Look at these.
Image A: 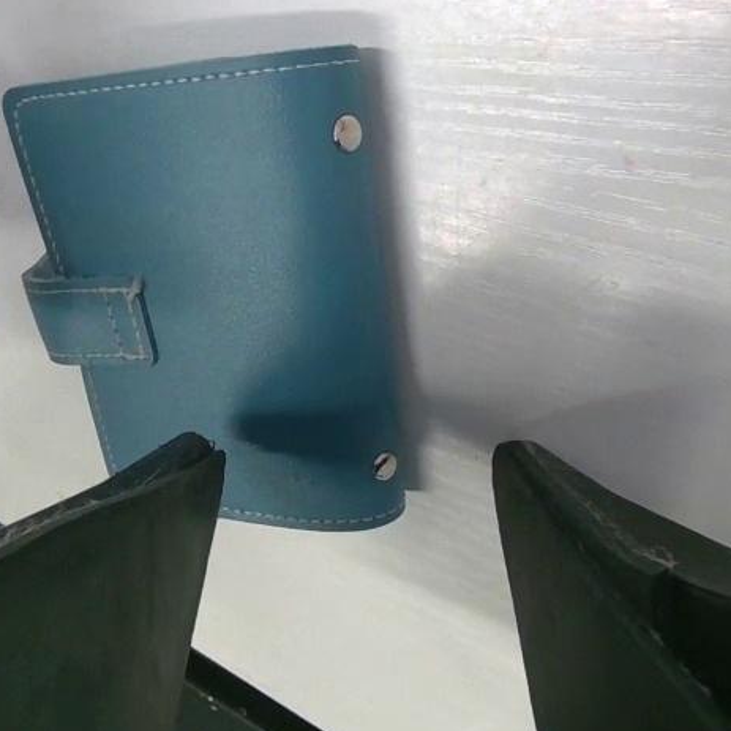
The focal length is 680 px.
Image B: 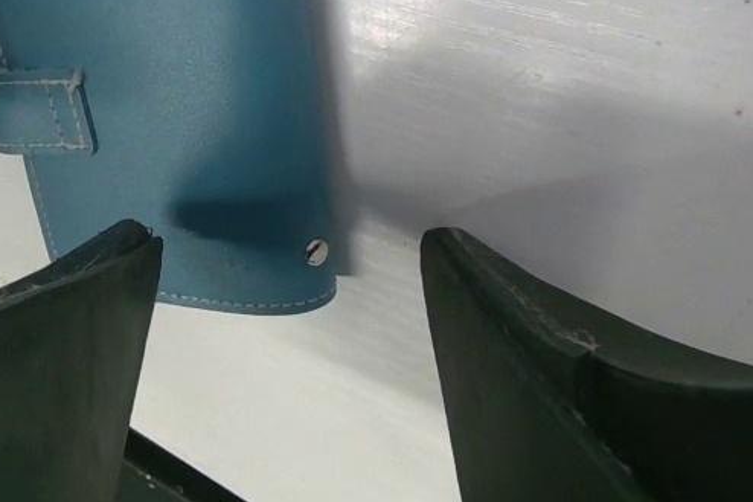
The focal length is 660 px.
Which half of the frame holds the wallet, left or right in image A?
Left.

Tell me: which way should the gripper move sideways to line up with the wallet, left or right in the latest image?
Left.

